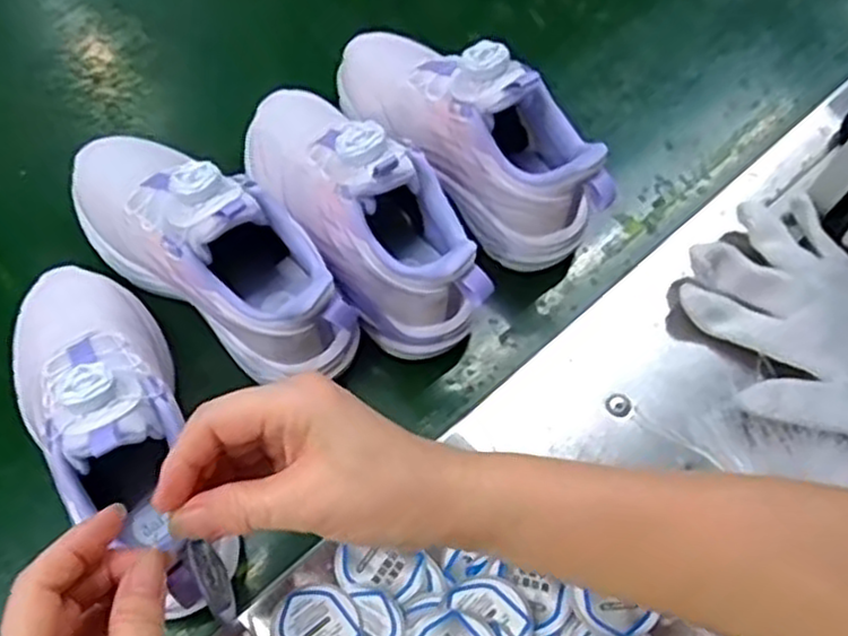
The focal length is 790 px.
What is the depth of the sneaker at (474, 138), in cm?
50.7
